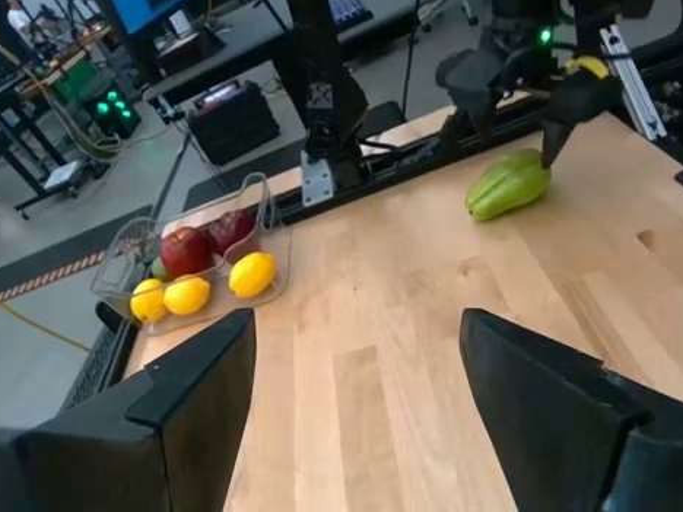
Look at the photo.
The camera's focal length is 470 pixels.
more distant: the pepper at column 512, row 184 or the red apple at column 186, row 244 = red apple
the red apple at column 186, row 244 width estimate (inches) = 3
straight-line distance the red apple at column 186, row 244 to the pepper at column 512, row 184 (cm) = 43
